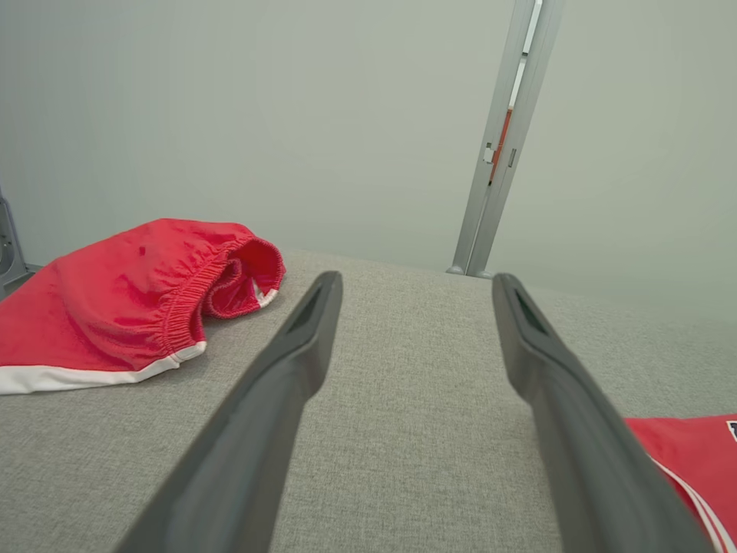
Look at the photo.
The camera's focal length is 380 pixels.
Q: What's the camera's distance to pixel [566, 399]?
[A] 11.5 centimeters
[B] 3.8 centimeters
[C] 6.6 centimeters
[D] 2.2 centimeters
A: [C]
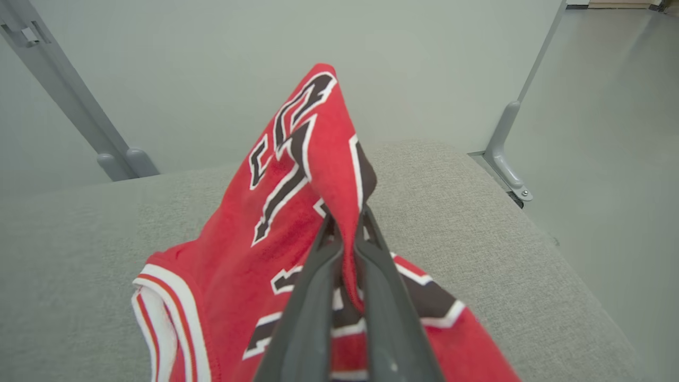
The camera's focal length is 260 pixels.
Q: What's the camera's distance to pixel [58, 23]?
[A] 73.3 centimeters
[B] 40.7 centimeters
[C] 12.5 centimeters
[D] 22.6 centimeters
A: [B]
